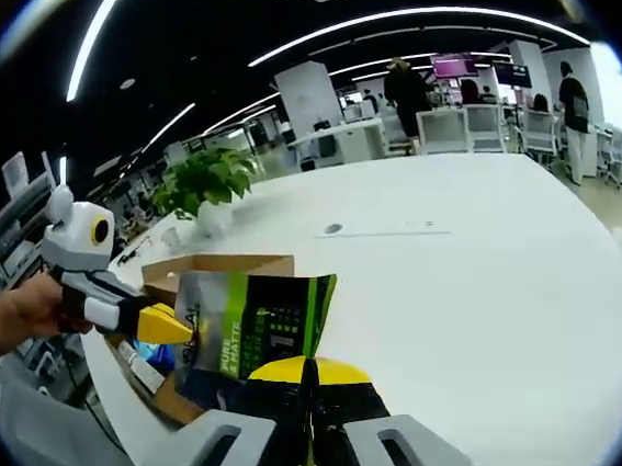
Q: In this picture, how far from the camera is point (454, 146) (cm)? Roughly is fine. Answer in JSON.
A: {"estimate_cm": 164}
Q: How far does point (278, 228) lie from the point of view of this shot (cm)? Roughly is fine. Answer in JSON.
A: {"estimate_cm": 63}
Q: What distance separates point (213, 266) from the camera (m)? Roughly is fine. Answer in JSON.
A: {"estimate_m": 0.49}
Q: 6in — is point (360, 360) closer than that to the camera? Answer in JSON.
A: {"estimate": false}
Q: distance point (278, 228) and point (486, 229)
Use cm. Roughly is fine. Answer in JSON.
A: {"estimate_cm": 51}
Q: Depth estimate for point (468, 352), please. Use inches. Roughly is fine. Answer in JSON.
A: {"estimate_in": 7}
